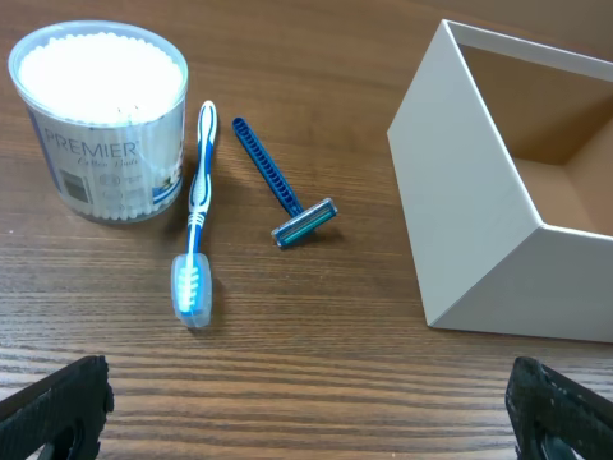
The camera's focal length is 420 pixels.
From the look of it, point (119,275) is 8.9 inches from the camera.
Point (30,184) has a depth from the camera of 9.8 inches.
Of the two, point (353,36) and point (326,394), the one nearest the camera is point (326,394).
The camera is separated from point (317,410) by 8.2 inches.
The estimated distance from point (147,219) to point (119,275) is 1.6 inches.
